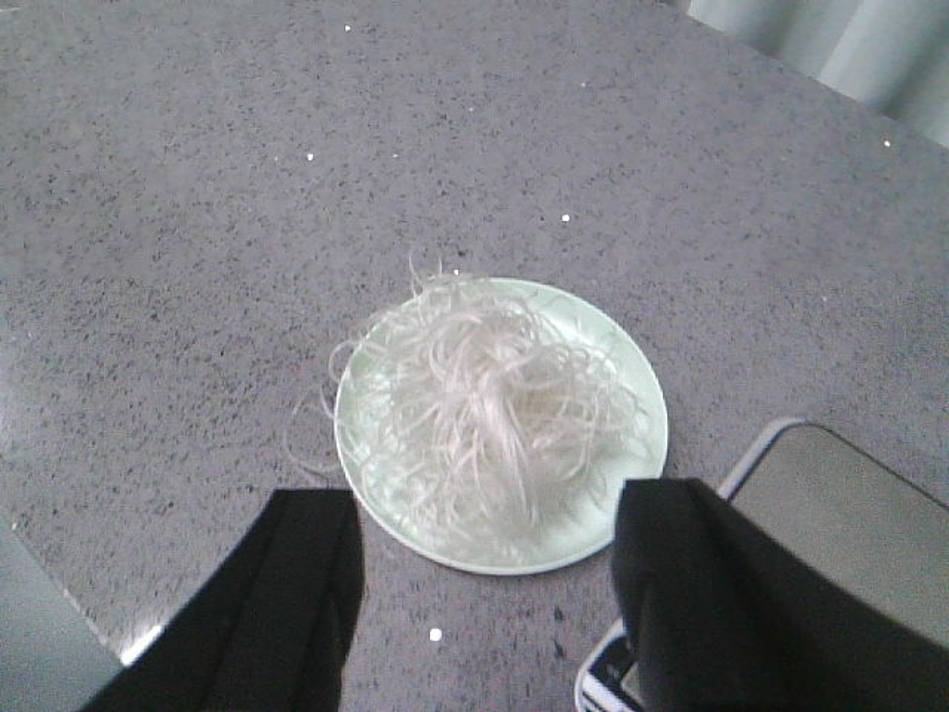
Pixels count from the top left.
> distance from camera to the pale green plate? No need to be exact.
around 373 mm
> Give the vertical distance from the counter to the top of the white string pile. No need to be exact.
around 89 mm
